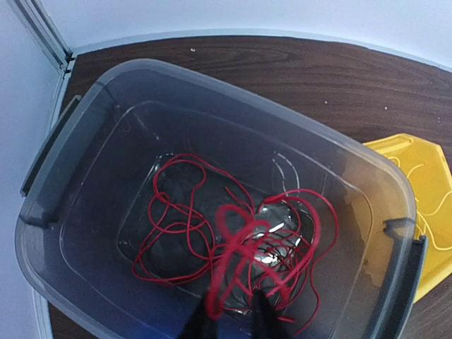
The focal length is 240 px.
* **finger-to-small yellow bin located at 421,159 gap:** 28.4 cm
